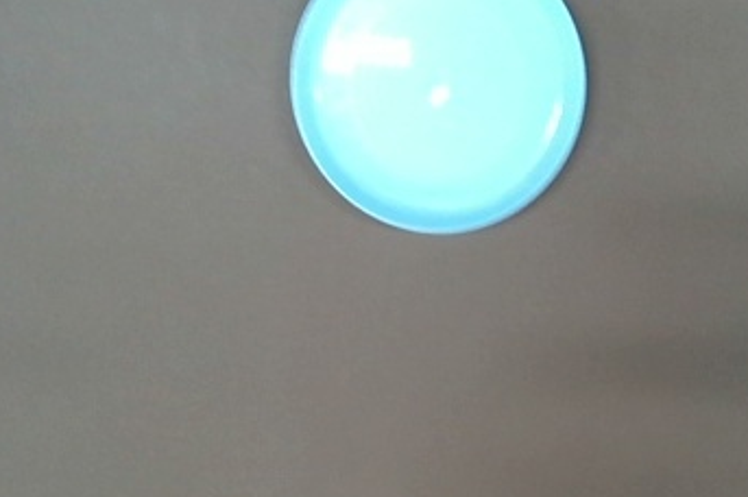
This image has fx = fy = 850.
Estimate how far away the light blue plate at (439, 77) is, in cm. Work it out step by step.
Physical size ≈ 18.7 cm
Edge pixels: (291, 80), (585, 80)
Size in pixels = 585 - 291 = 294 px
Depth = focal length * physical size / size in pixels = 850 * 18.7 / 294 = 54.1 cm
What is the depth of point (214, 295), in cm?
58.8
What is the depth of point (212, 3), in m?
0.541
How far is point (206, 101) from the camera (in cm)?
55.6
